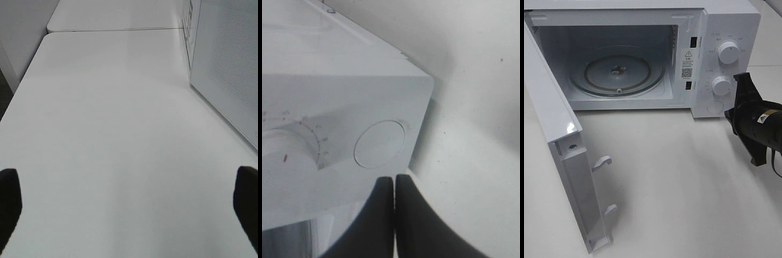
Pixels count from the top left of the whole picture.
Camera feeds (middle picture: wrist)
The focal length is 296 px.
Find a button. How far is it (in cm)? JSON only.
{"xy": [379, 143], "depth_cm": 17.8}
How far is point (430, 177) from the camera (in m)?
0.209
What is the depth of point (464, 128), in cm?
18.2
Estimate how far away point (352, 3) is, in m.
0.301
